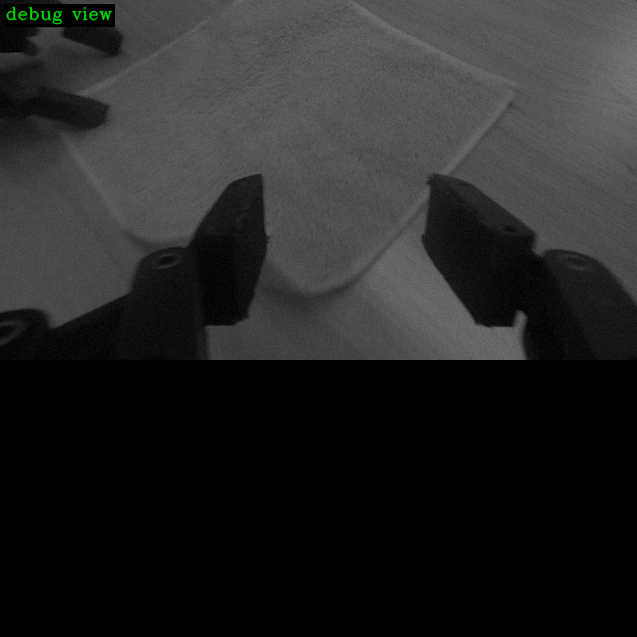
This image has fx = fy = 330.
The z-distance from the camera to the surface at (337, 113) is 23.0 cm.
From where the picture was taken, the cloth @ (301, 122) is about 22.9 cm away.
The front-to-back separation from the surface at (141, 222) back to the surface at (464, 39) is 5.2 cm.
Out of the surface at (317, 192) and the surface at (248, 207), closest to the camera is the surface at (248, 207).
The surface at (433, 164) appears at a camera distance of 20.5 cm.
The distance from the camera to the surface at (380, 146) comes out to 21.4 cm.
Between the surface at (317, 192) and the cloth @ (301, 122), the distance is 5.7 cm.
